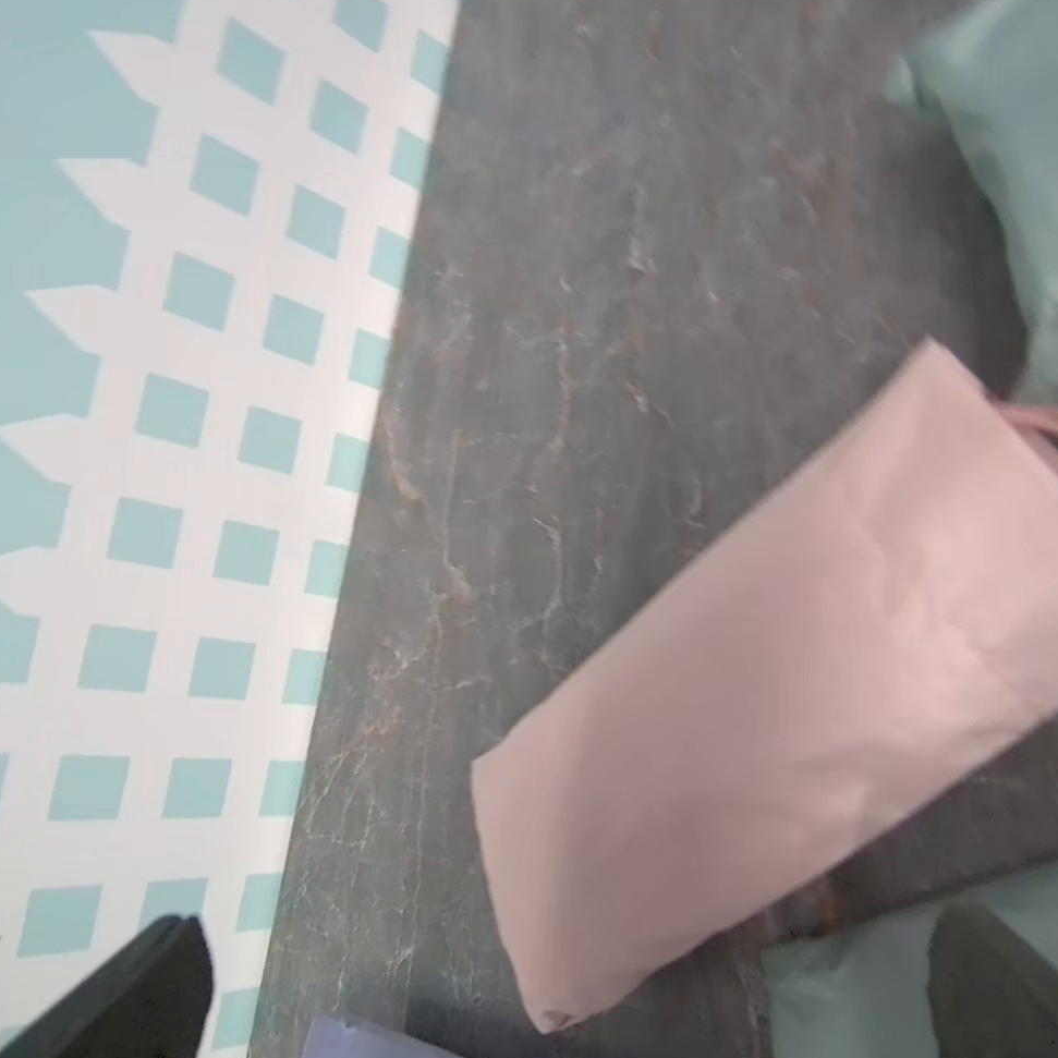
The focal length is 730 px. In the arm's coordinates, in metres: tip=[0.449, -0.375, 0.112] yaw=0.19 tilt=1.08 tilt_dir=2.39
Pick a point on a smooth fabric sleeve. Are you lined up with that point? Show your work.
Smooth fabric sleeve: at (805, 708)
Spot straight below the gripper: (900, 903)
Offset right in the image ≈ 0.005 m, ignoring height (the point only appears left of the landing spot because of the viewpoint)
Offset up in the image ≈ 0.036 m
Image right, in the arm's axes = (cos(yaw), sin(yaw)) = (cos(0.19), sin(0.19)) = (0.982, 0.189)
Image up, in the arm's axes = (-sin(yaw), cos(yaw)) = (-0.189, 0.982)
Move = offset right · image right + offset up · image up = 0.005 · (0.982, 0.189) + 0.036 · (-0.189, 0.982) = (-0.002, 0.036) m
Goal = tip + move = (0.449, -0.375) + (-0.002, 0.036) = (0.447, -0.339) m
Length of the move = √((-0.002)² + 0.036²) = 0.036 m
Lined up (within 0.02 m)? 0.036 ≥ 0.02, so no
